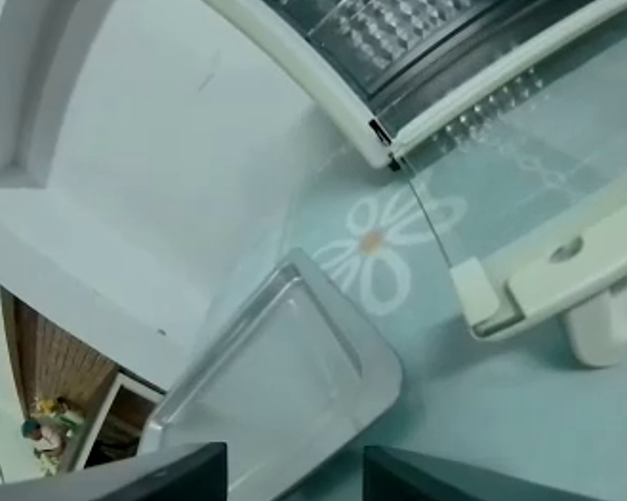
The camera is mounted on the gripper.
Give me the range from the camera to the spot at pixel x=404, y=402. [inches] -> 4.7 in
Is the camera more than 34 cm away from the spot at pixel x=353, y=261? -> no
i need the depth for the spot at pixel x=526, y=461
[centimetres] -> 6.9 cm
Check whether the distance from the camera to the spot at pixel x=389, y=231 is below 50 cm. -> yes
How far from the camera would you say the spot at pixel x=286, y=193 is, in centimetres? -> 70.5 cm
